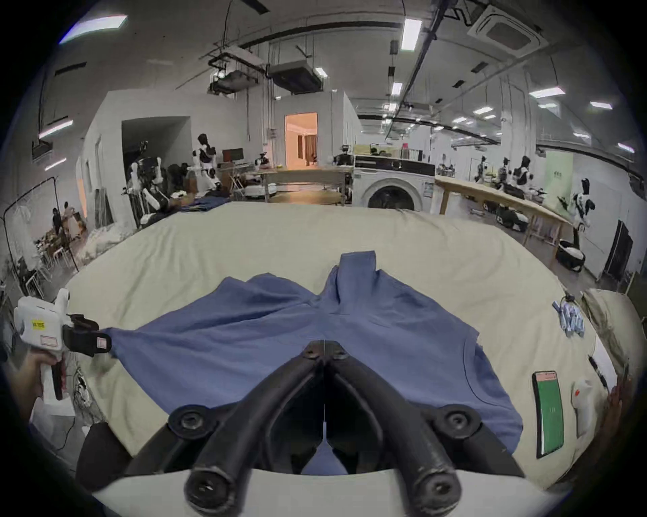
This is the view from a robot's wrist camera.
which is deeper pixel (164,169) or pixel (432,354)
pixel (164,169)
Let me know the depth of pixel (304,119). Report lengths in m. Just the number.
5.39
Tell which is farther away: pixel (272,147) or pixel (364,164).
pixel (272,147)
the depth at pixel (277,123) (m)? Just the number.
5.30
